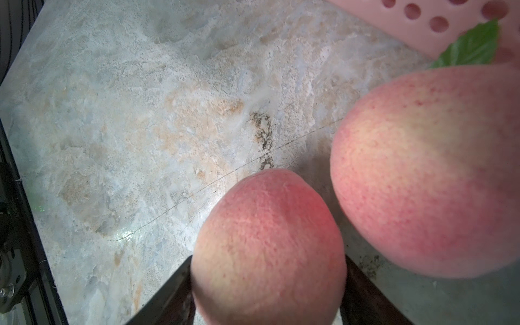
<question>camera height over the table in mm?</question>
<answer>132 mm.</answer>
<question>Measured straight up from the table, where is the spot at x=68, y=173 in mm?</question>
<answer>0 mm.</answer>
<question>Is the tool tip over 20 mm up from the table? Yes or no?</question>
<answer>Yes.</answer>
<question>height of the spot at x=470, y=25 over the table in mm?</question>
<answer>31 mm.</answer>
